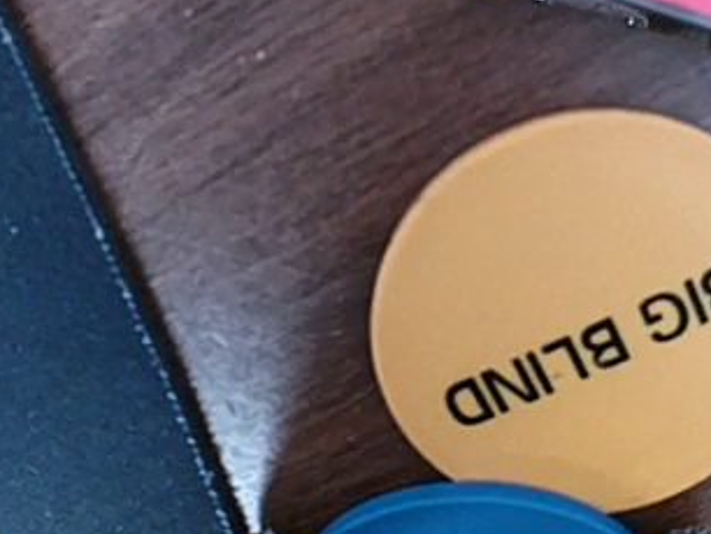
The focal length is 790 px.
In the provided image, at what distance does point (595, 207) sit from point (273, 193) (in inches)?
1.33

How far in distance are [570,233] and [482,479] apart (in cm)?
3.1

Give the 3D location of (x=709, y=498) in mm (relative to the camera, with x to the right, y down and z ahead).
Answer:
(43, 31, 90)

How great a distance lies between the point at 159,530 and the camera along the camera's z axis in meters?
0.101

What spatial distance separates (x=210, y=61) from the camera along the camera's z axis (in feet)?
0.263

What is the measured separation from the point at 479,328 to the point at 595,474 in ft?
0.077

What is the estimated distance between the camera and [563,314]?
81mm

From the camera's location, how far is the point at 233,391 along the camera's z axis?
0.094 m

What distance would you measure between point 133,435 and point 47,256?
0.024 metres

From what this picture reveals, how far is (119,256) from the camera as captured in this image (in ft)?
0.290

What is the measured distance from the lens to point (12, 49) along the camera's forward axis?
8.1 centimetres

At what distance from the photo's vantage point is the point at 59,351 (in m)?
0.093

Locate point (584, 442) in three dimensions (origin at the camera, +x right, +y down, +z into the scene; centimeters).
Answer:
(2.5, 2.0, 8.6)

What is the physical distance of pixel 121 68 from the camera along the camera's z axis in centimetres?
8.2

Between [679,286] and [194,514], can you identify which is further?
[194,514]

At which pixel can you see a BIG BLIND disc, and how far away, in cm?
[591, 309], 8.0 cm
